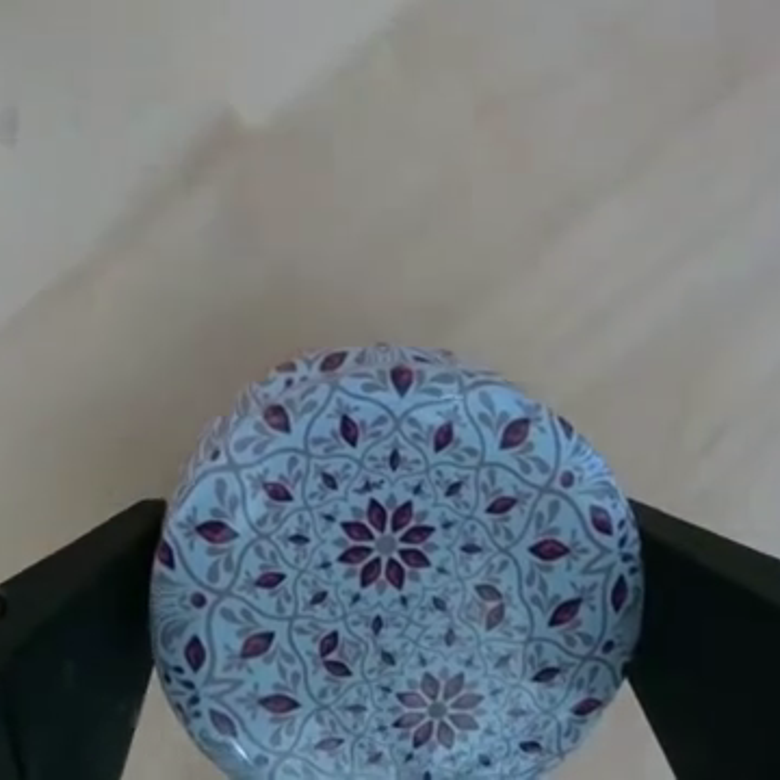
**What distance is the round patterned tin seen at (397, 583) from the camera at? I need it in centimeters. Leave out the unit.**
8.4

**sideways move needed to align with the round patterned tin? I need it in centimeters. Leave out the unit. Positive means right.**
0.1

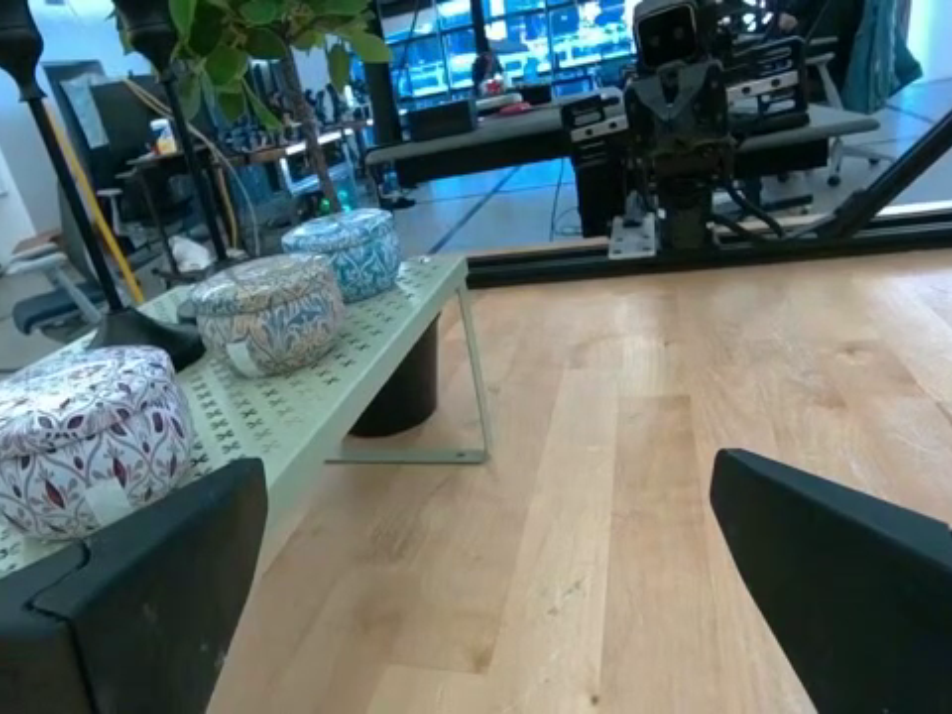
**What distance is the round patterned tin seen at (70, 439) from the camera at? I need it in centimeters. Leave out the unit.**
16.4

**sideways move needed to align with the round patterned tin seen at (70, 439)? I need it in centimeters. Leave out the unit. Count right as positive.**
-10.1

